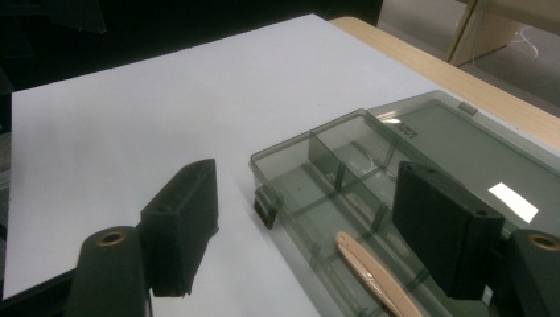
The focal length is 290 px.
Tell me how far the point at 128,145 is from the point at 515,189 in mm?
395

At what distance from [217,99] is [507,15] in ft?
5.201

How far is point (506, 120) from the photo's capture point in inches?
14.19

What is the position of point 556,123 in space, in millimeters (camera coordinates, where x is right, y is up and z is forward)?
(347, 44, 357)

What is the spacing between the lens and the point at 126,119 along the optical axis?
0.350 m

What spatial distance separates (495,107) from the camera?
382 mm

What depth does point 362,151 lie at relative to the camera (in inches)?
12.00

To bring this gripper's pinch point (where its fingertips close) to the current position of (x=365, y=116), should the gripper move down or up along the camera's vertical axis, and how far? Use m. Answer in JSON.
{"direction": "up", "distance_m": 0.049}

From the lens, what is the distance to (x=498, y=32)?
161.7cm

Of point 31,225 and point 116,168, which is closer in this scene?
point 31,225

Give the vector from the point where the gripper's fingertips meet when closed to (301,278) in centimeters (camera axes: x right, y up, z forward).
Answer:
(0.8, -8.4, 10.5)

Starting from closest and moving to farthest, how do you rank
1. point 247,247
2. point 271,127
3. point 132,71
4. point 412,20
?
point 247,247 < point 271,127 < point 132,71 < point 412,20

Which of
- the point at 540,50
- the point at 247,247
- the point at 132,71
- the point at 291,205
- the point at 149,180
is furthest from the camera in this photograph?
the point at 540,50

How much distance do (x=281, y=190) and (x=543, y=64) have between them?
208.6 cm

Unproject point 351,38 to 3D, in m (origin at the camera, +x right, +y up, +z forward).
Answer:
(0.123, 0.203, 0.486)

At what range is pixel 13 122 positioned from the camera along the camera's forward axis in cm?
34.8

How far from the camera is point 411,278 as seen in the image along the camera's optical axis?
214mm

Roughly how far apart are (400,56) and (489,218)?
1.591 feet

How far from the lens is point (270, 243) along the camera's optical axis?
0.237m

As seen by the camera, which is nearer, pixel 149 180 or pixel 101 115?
pixel 149 180

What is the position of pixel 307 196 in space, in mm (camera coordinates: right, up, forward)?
(26, -35, 267)

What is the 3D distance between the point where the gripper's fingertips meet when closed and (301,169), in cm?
17.6

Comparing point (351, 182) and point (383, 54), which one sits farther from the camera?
point (383, 54)

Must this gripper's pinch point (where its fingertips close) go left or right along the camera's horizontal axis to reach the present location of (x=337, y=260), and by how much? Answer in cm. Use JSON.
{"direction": "right", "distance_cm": 3.6}

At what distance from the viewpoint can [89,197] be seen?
0.272m

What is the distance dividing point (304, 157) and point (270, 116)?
0.289ft

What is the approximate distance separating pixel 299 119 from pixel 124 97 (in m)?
0.236
